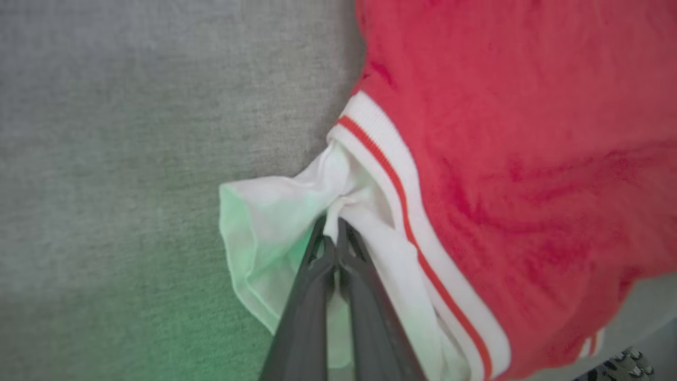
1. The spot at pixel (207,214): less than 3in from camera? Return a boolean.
false
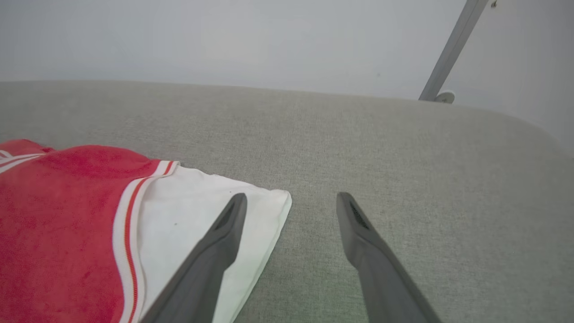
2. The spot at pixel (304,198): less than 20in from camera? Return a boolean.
true
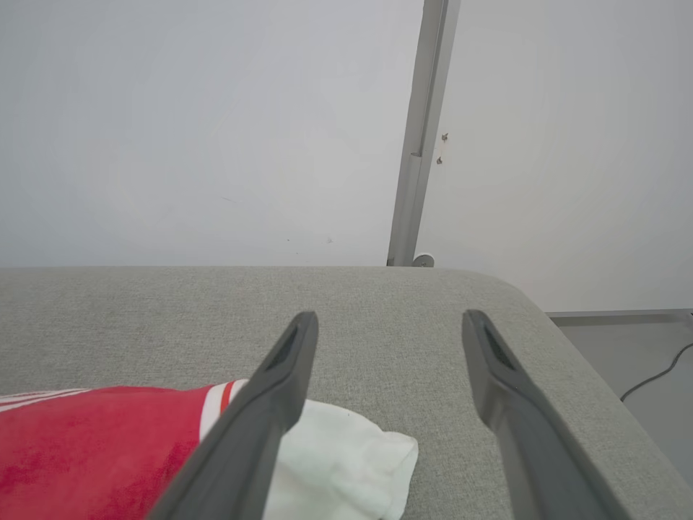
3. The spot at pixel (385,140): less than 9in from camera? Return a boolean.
false
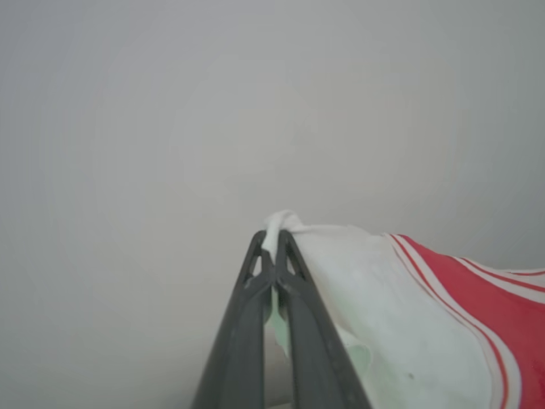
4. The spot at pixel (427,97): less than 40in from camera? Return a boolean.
true
